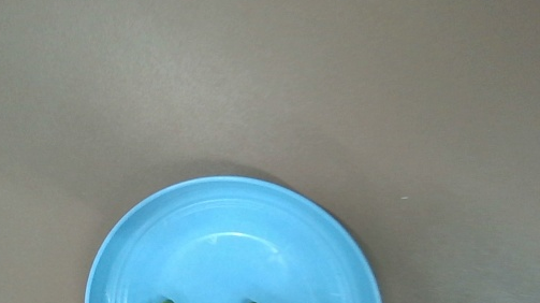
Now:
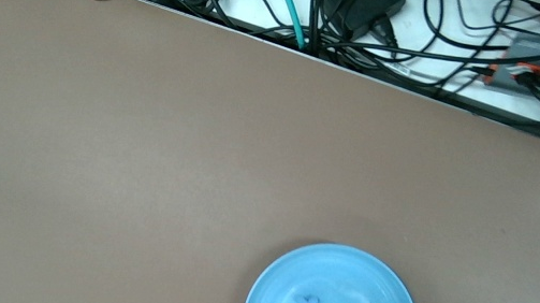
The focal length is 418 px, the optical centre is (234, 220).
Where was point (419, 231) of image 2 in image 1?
[428, 183]
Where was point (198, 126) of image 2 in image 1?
out of view
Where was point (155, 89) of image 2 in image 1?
out of view
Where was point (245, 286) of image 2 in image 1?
[111, 223]
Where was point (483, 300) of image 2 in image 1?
out of view
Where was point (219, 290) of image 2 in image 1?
[68, 222]
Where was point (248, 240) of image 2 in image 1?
[126, 145]
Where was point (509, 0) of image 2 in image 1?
out of view
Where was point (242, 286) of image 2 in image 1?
[105, 222]
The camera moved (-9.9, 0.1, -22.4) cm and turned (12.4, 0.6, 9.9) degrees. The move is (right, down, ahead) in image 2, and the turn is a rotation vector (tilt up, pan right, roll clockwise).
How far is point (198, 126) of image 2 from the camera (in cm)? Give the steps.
Same point in image 1: out of view, so can't triangulate
Estimated depth: about 53.3 cm
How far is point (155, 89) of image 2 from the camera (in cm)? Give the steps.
Same point in image 1: out of view, so can't triangulate
Estimated depth: about 54.3 cm
